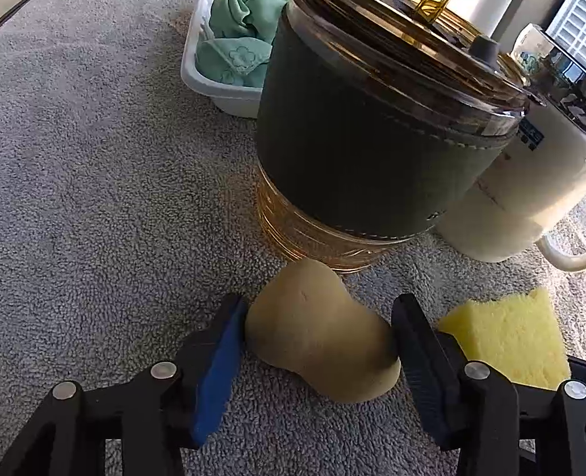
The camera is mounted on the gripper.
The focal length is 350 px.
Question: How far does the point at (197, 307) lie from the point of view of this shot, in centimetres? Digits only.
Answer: 13.1

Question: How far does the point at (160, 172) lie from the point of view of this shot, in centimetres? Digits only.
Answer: 16.2

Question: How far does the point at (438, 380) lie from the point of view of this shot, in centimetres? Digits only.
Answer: 7.4

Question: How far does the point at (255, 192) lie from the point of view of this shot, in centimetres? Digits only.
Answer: 17.2

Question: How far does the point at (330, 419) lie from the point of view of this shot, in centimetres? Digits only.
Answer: 11.8

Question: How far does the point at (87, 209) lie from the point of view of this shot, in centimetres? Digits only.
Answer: 14.1

